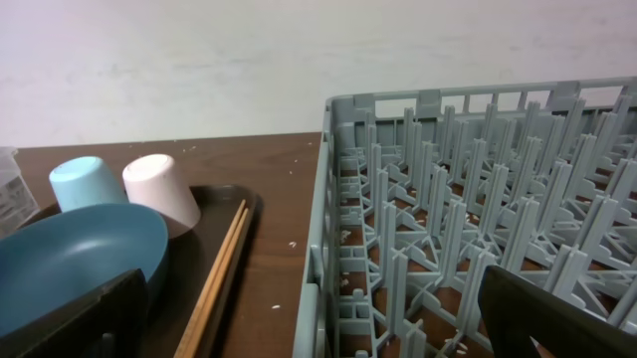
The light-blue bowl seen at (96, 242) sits 36.4 cm from the gripper's fingertips.
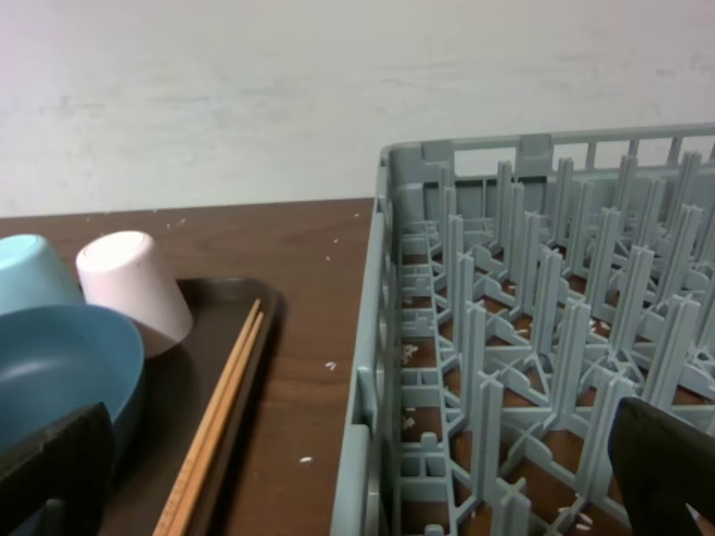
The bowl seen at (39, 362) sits 36.2 cm from the gripper's fingertips.
